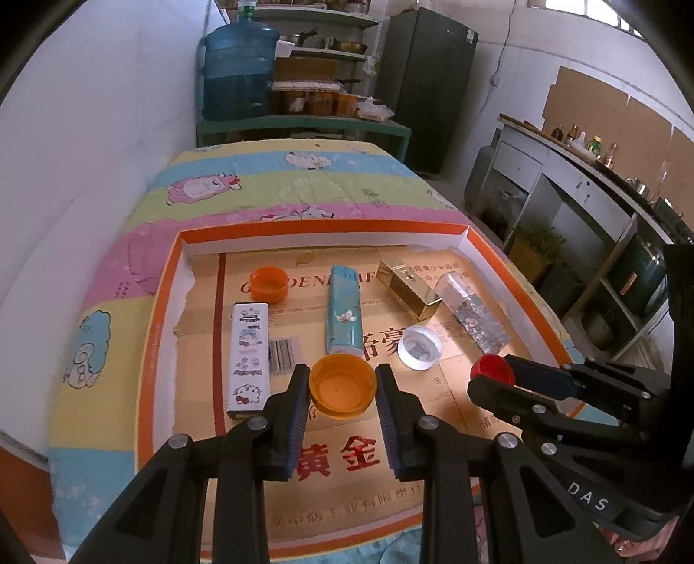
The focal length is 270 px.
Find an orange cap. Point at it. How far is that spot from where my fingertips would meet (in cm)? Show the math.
Where the fingertips would meet: at (343, 372), depth ≈ 13.1 cm
Orange cap: at (341, 380), depth ≈ 11.9 cm
Forward = object depth - fingertip depth = 11.9 - 13.1 = -1.2 cm
Right of the fingertips ≈ -0.1 cm
Down from the fingertips ≈ 0.1 cm
Straight-line distance = √(forward² + right² + down²) = √((-1.2)² + (-0.1)² + 0.1²) = 1.2 cm
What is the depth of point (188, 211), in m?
0.27
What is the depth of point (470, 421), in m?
0.15
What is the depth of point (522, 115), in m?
1.21
